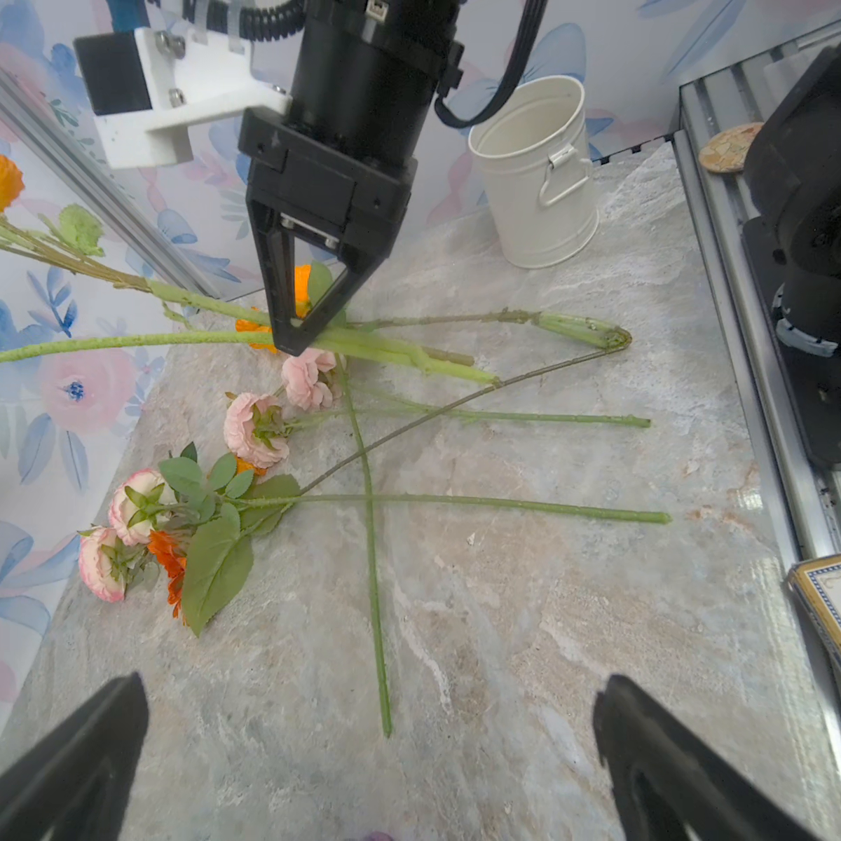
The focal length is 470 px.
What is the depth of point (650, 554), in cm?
29.9
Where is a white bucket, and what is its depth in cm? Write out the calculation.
Location: (536, 174)
Edge pixels: (481, 179), (591, 166)
Span in the image = sqrt((591 - 481)^2 + (179 - 166)^2) = 111 px
Actual span ≈ 8.8 cm
Distance from the camera = focal length * actual span / span in the image = 470 * 8.8 / 111 = 37.3 cm
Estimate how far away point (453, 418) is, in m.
0.42
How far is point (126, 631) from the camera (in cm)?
49.9
